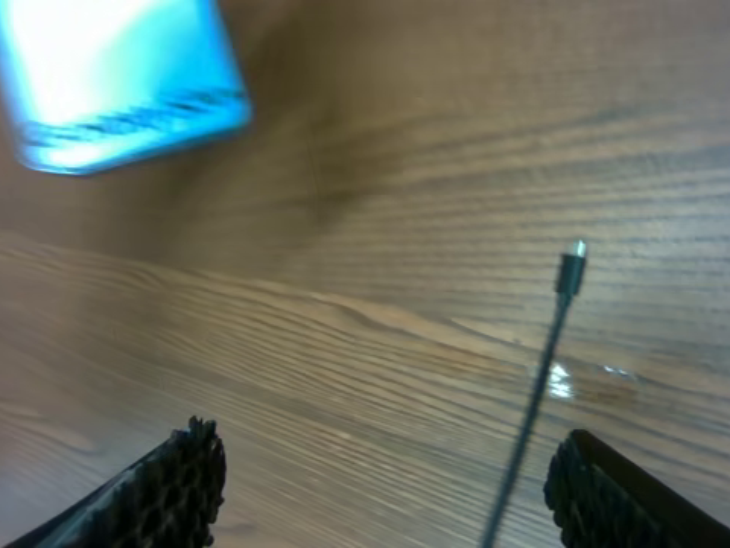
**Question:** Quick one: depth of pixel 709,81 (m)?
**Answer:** 0.221 metres

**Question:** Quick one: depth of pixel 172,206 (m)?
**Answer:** 0.418 metres

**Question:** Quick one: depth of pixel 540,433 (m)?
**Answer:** 0.248 metres

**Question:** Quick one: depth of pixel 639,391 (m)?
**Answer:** 0.225 metres

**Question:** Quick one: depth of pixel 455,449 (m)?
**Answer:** 0.271 metres

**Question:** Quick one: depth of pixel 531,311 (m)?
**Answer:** 0.255 metres

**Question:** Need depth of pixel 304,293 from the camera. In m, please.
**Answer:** 0.336 metres

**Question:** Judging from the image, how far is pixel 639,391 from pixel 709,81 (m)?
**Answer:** 0.151 metres

